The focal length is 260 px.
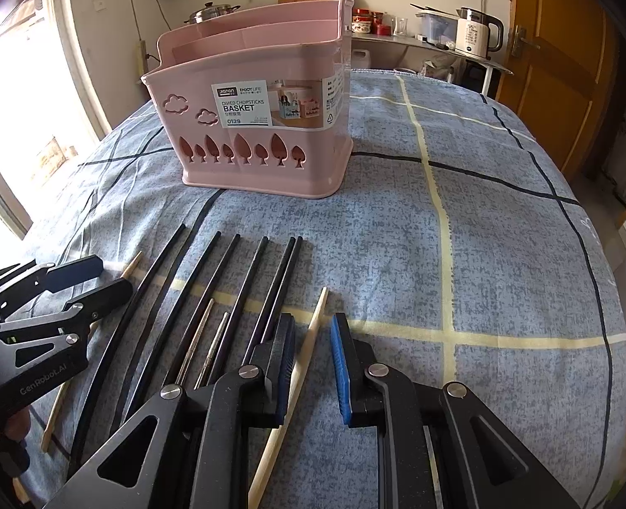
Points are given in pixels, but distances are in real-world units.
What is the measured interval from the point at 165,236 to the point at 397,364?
0.175 m

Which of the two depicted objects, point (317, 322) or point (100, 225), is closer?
point (317, 322)

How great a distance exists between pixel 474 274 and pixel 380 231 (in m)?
0.066

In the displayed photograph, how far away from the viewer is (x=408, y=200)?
0.569ft

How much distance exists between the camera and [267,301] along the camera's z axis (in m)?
0.134

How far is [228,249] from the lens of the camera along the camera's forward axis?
15.6cm

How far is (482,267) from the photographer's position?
0.447 feet

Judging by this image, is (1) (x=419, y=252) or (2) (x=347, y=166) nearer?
(1) (x=419, y=252)

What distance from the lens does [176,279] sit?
0.482ft

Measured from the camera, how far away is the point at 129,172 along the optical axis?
0.761 ft

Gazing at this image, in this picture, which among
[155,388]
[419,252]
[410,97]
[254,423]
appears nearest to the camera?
[254,423]

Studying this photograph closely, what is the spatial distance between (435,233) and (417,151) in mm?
103

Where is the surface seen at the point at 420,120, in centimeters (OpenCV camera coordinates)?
(12.7, -15.9, 25.5)

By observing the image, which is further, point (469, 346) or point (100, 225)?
point (100, 225)

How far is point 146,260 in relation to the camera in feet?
0.514

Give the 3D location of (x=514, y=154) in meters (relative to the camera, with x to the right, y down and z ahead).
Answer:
(0.238, -0.119, 0.217)

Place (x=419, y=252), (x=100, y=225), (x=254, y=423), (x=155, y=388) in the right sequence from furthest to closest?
(x=100, y=225), (x=419, y=252), (x=155, y=388), (x=254, y=423)

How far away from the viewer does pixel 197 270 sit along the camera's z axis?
14.7cm

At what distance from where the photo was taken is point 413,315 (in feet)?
0.408

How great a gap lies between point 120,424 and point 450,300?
8.01 inches

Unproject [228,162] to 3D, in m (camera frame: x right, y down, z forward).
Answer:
(-0.065, -0.071, 0.182)

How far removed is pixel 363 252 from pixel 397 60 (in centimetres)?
151.9

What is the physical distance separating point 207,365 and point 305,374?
0.051 metres
